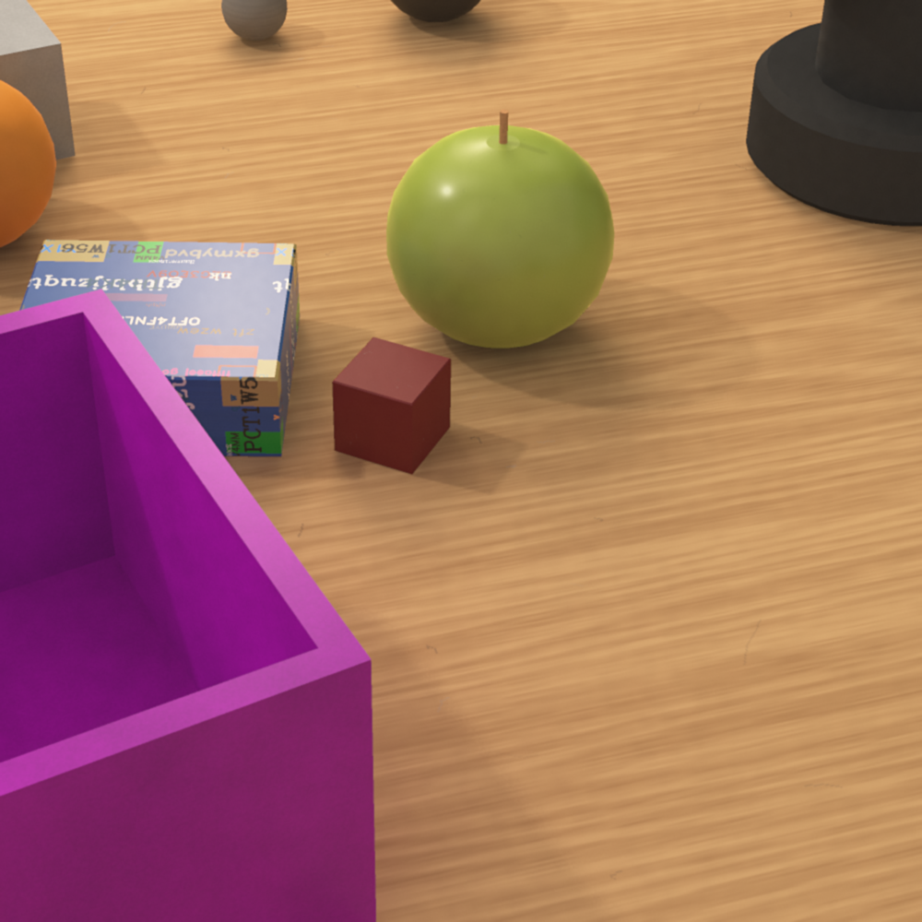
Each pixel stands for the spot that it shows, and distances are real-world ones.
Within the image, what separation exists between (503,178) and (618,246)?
0.324 feet

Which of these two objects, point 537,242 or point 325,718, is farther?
point 537,242

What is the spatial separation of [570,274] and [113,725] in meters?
0.249

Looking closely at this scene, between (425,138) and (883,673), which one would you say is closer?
(883,673)

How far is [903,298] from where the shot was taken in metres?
0.598

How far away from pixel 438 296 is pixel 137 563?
131mm

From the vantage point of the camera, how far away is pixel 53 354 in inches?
17.39

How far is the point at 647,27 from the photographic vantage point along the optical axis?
2.491 ft

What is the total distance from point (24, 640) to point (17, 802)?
14.3 cm

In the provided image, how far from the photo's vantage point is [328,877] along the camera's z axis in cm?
37.8

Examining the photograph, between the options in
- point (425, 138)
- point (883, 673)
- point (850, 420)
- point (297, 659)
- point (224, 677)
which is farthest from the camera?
point (425, 138)

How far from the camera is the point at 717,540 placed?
500 millimetres

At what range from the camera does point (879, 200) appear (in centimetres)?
62.6

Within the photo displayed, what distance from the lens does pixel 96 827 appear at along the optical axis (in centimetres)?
33.5

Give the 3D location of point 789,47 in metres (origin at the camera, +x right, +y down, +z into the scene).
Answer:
(0.120, -0.151, 0.666)

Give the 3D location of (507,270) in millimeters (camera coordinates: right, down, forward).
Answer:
(14, -55, 531)

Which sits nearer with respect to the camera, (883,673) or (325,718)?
(325,718)

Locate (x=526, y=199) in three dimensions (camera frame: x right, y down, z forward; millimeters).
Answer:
(19, -76, 530)

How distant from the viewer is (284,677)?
0.343 meters

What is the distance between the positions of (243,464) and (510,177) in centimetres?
11.3

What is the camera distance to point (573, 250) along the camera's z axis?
53.5 cm

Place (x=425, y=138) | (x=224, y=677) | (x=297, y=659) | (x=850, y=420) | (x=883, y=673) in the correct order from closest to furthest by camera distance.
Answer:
(x=297, y=659) < (x=224, y=677) < (x=883, y=673) < (x=850, y=420) < (x=425, y=138)

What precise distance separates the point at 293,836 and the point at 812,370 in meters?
0.266
